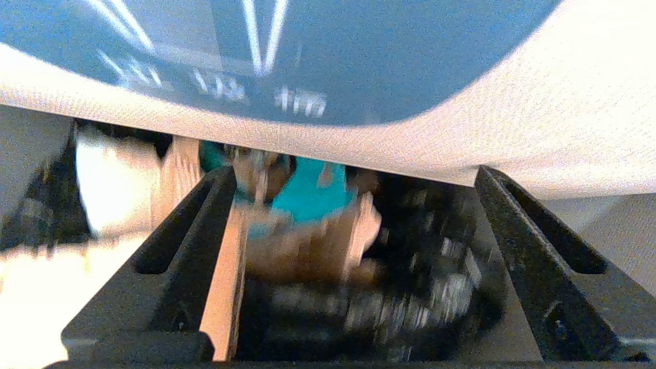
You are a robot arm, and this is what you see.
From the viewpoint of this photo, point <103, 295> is 0.07 m away.
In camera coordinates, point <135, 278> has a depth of 0.08 m.
